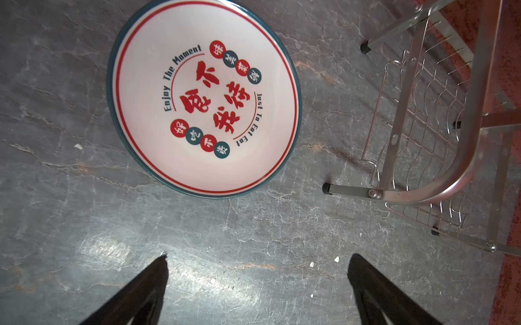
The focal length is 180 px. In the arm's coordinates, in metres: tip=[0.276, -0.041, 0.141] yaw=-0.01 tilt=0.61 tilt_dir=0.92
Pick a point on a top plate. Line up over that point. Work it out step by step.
Top plate: pixel (203, 88)
Going straight down, the gripper lands at: (215, 208)
Gap right in the picture ≈ -0.015 m
Gap up in the picture ≈ 0.125 m
Picture right, in the arm's axes = (cos(yaw), sin(yaw)) = (cos(-0.01), sin(-0.01)) = (1.000, -0.010)
Picture up, in the arm's axes = (-sin(yaw), cos(yaw)) = (0.010, 1.000)
Move = gap right · picture right + gap up · picture up = -0.015 · (1.000, -0.010) + 0.125 · (0.010, 1.000) = (-0.014, 0.125) m
Goal = tip + move = (0.276, -0.041) + (-0.014, 0.125) = (0.262, 0.084) m
Length of the move = √((-0.014)² + 0.125²) = 0.126 m
Lined up before moving (within 0.02 m)? 0.126 ≥ 0.02, so no
